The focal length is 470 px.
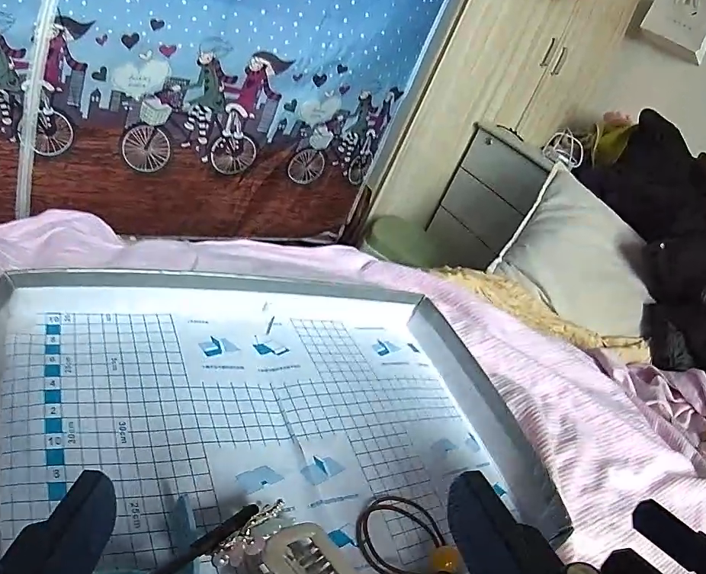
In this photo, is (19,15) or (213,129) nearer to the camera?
(19,15)

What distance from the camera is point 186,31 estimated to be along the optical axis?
2.232ft

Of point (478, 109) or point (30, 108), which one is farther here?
point (478, 109)

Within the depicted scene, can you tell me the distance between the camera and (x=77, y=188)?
0.762 metres

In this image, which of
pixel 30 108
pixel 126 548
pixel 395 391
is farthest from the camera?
pixel 30 108

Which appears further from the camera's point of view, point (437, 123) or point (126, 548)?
point (437, 123)

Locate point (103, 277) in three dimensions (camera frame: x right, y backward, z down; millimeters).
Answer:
(-160, -273, -9)

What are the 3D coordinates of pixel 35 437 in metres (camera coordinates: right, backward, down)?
(-0.162, -0.192, 0.075)

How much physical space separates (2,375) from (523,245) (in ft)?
2.777

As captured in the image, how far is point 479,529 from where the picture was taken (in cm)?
9.0

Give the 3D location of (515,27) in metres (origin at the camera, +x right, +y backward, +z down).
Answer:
(0.452, -1.061, -0.695)

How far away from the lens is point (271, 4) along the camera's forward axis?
2.367ft

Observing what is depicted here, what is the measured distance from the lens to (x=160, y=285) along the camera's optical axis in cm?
29.9

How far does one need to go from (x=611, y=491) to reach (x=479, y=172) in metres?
0.992

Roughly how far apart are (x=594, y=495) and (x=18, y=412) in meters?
0.444

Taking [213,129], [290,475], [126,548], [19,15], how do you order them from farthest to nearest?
[213,129] → [19,15] → [290,475] → [126,548]

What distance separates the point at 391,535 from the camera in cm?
24.9

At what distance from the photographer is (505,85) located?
1.174m

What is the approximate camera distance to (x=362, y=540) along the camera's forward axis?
0.238m

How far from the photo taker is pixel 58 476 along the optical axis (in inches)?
7.21

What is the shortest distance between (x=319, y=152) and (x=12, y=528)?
0.956 meters

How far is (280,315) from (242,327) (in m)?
0.035

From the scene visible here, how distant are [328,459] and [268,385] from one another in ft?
0.215
